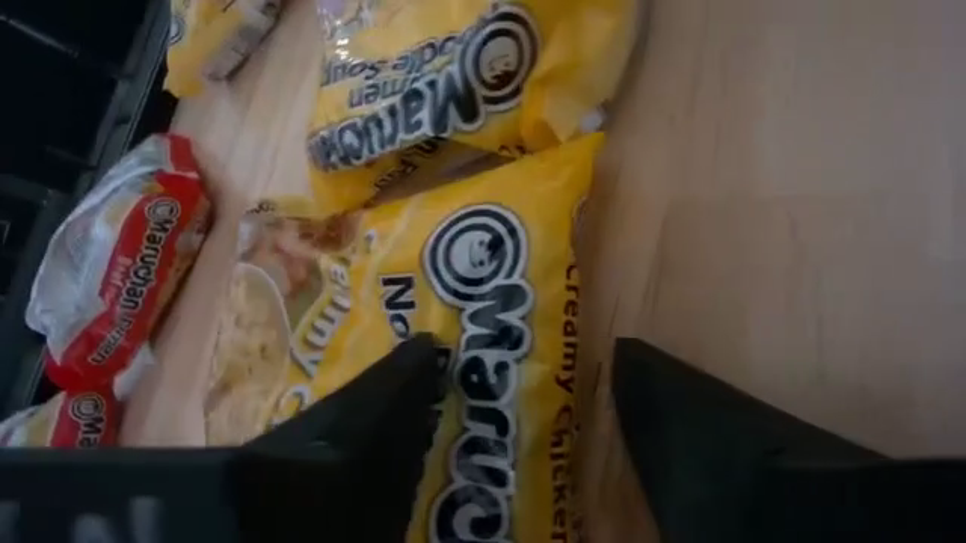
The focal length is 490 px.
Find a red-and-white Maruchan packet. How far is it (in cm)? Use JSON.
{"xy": [126, 243], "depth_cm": 24.1}
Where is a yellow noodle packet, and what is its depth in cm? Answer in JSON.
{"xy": [488, 74], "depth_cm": 11.3}
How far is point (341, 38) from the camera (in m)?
0.16
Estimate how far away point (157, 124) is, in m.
0.36
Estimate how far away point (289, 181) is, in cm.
22.0
